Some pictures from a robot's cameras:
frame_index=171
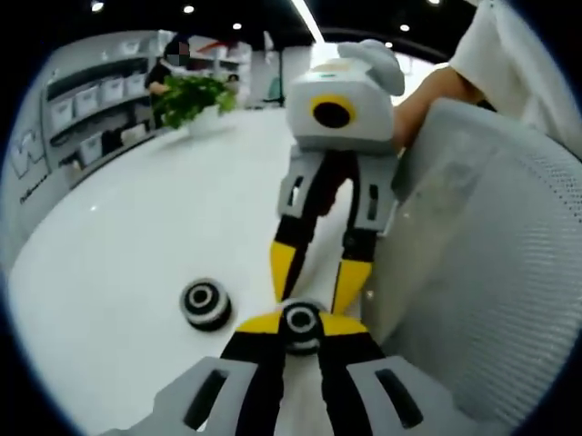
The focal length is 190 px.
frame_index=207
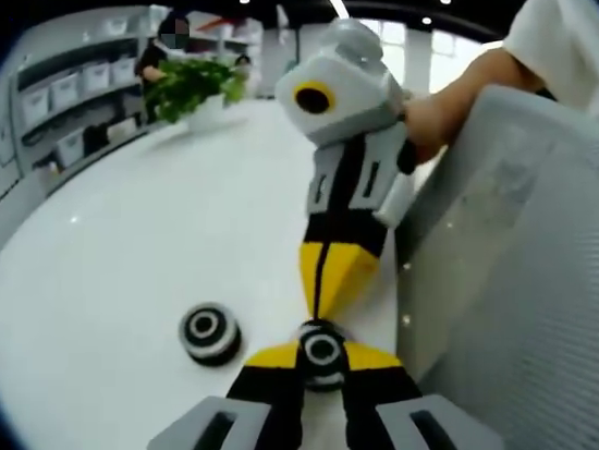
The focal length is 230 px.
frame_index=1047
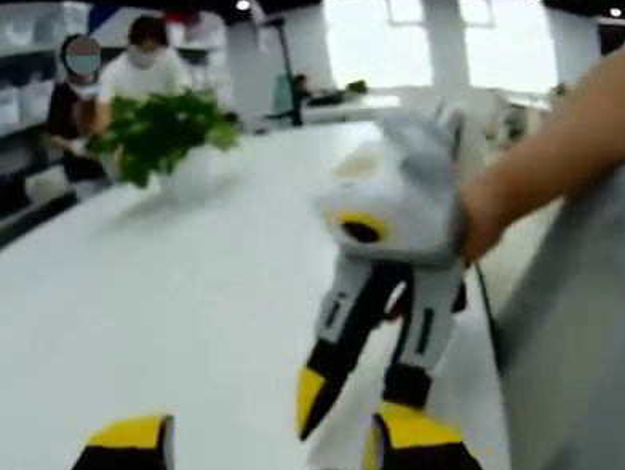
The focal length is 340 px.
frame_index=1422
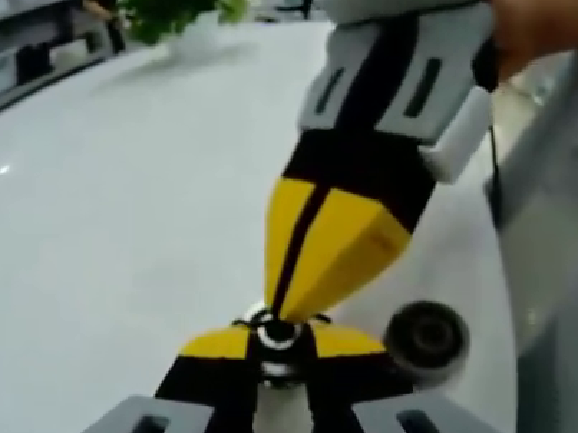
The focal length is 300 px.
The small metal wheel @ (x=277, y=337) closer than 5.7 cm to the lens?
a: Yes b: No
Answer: b
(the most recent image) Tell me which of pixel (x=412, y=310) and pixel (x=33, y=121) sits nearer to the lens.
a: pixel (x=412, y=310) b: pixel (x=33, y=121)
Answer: a
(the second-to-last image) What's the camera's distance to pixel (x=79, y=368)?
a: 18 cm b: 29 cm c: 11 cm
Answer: b
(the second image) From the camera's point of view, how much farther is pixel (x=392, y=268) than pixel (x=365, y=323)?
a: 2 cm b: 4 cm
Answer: b
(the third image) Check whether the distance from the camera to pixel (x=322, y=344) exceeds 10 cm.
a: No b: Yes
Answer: b
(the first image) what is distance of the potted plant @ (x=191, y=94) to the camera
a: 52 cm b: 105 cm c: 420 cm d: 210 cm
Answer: a
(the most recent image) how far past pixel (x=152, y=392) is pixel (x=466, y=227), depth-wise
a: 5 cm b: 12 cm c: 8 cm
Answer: c
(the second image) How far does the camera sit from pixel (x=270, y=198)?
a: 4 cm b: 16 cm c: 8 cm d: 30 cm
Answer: d
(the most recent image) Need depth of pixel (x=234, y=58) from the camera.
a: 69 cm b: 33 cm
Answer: a
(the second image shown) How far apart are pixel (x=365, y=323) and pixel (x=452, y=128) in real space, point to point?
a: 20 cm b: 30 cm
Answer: a
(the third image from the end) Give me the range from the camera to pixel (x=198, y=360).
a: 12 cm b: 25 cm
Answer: a
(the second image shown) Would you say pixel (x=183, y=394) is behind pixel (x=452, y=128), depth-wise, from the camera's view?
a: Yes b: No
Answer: b
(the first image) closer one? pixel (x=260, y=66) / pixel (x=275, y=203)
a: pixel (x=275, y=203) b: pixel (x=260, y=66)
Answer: a
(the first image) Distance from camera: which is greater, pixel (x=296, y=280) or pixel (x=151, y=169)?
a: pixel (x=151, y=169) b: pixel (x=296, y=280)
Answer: a
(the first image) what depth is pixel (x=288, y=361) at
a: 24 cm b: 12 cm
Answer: b
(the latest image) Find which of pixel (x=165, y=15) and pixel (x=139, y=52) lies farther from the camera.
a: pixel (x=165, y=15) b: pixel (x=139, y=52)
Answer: b
